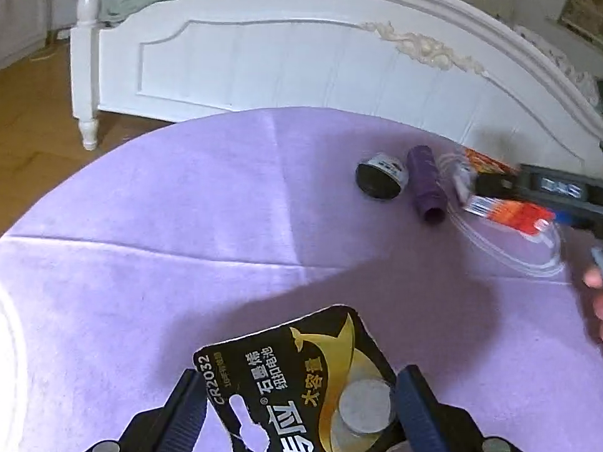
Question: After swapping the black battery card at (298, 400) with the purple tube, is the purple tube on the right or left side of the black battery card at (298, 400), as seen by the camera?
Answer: Left.

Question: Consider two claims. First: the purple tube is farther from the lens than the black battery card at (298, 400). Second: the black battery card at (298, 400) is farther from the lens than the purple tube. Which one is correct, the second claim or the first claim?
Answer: The first claim.

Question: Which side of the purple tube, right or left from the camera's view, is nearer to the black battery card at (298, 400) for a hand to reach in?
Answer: Left.

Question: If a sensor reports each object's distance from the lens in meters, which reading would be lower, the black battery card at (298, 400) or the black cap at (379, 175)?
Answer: The black battery card.

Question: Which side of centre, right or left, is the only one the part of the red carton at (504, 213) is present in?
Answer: Right.

